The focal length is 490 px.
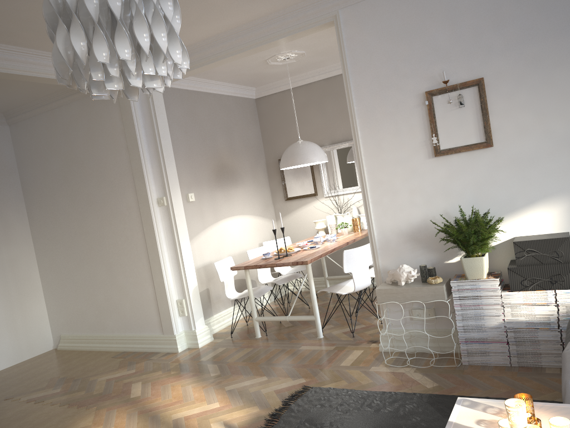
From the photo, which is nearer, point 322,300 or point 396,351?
point 396,351

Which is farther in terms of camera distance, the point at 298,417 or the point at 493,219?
the point at 493,219

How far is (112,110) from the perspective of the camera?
4.88 meters

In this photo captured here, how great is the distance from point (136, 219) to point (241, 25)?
2.13 m

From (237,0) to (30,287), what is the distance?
414 centimetres

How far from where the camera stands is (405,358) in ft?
12.0

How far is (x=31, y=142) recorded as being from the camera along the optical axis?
5.57 metres

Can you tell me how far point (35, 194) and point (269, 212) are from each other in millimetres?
2838

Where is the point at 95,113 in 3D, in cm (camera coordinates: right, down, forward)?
(-192, -109, 500)

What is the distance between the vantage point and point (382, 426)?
9.04 feet

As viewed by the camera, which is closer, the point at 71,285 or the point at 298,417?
the point at 298,417

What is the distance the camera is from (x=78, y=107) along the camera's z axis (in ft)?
16.8

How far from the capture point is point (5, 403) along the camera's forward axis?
4.25m

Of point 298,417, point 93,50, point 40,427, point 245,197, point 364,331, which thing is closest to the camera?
point 93,50

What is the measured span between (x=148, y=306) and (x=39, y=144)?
2.24 m

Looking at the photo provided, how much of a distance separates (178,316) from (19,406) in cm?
153

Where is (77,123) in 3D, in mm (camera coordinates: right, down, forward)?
(-2164, -1020, 5152)

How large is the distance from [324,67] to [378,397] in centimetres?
416

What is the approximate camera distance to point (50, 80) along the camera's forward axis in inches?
160

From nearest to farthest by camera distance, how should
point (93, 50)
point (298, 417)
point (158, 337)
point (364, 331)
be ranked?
1. point (93, 50)
2. point (298, 417)
3. point (364, 331)
4. point (158, 337)

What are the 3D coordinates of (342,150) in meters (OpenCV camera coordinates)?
(0.71, -0.89, 6.16)

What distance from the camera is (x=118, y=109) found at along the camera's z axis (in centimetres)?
484

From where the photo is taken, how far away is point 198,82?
5.56 metres
